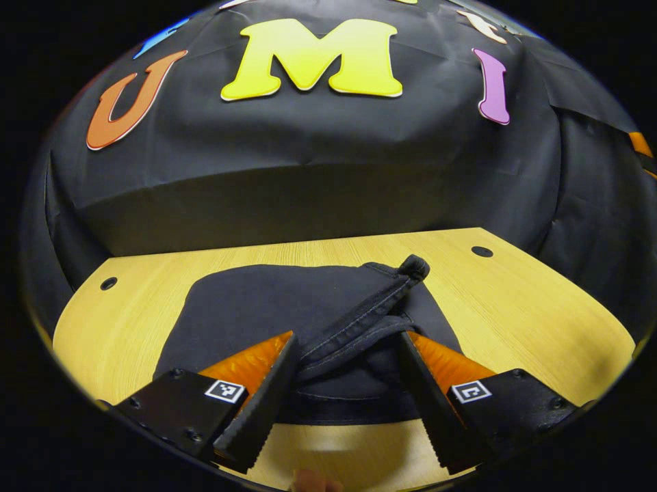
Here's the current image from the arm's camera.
Prompt: I'd like the distance from the camera to the table at (x=534, y=314). Answer in inches. A rough figure will do.
Response: Estimated at 8 inches.

Prompt: I'd like the distance from the camera to the spot at (x=253, y=354). Answer in inches. A rough figure will do.
Response: Estimated at 4 inches.

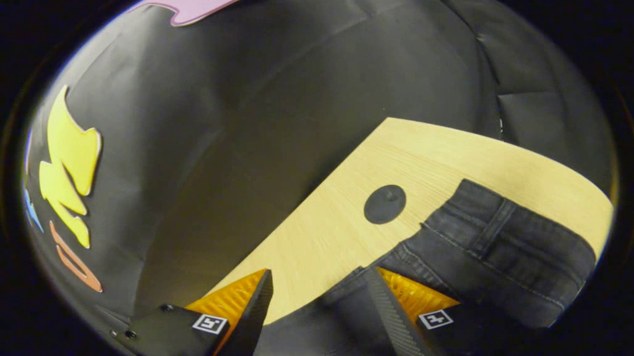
Prompt: I'd like the distance from the camera to the spot at (x=204, y=311). Answer in inches. A rough figure will do.
Response: Estimated at 3 inches.

Prompt: I'd like the distance from the camera to the spot at (x=185, y=160). Answer in inches. A rough figure will do.
Response: Estimated at 10 inches.

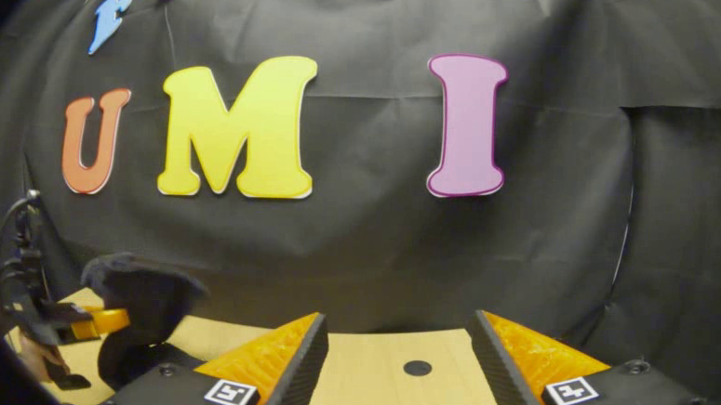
Prompt: I'd like the distance from the camera to the black cloth wall at (x=379, y=244). Answer in inches. A rough figure will do.
Response: Estimated at 23 inches.

Prompt: I'd like the distance from the camera to the spot at (x=320, y=3). Answer in inches. A rough figure will do.
Response: Estimated at 21 inches.

